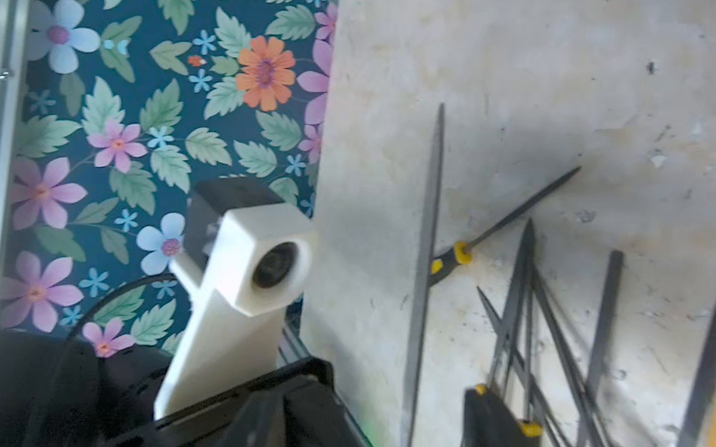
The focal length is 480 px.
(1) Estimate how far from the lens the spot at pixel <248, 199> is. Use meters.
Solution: 0.165 m or so.
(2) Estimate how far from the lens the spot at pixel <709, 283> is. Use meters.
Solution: 0.228 m or so.
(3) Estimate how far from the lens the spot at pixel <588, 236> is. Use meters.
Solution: 0.284 m or so.
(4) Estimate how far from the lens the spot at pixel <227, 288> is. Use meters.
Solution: 0.159 m or so.
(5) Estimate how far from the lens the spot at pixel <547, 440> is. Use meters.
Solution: 0.314 m or so.
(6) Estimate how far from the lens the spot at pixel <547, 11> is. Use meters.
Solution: 0.309 m or so.
